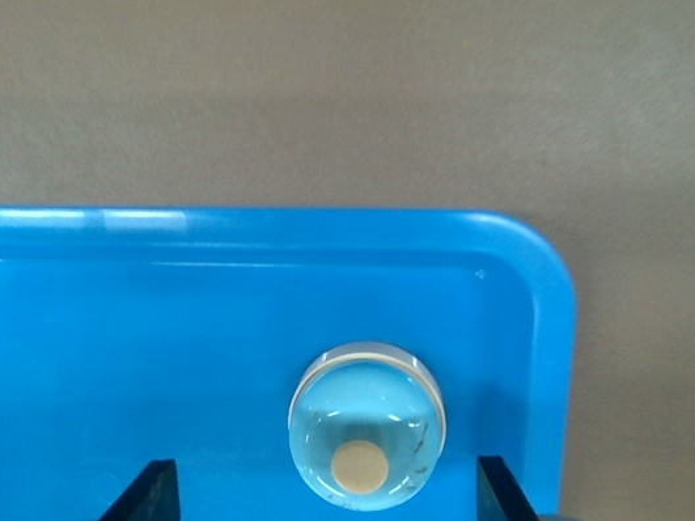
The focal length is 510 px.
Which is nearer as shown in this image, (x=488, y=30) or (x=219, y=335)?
(x=488, y=30)

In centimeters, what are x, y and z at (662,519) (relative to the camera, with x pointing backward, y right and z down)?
(-20.8, 13.6, 11.1)

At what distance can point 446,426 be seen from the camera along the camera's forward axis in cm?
20.9

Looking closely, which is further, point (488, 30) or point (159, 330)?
point (159, 330)

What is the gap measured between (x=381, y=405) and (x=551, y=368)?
6.1 cm

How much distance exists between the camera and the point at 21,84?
8.29 inches

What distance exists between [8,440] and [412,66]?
24.4 cm

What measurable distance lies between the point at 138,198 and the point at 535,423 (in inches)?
7.02

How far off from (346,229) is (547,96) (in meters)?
0.09

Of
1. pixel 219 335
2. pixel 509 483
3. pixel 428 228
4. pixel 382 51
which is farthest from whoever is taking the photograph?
pixel 219 335

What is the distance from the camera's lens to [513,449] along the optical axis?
0.608 ft

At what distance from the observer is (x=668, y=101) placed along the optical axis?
0.603ft

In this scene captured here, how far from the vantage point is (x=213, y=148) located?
20.5 centimetres

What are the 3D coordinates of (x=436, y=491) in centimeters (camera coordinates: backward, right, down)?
(-21.5, 3.9, 10.1)

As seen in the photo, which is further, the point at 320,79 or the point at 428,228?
the point at 320,79

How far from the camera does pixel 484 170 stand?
0.20 meters

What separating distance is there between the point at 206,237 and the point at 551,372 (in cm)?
12.8

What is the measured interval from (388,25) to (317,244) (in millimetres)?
88

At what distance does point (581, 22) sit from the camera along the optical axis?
183 millimetres

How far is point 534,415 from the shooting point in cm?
17.5

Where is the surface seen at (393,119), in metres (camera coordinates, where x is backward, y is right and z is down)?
(-0.196, 0.018, -0.054)

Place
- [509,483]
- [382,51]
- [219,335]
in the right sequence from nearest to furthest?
[509,483], [382,51], [219,335]

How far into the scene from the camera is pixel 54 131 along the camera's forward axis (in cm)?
21.2
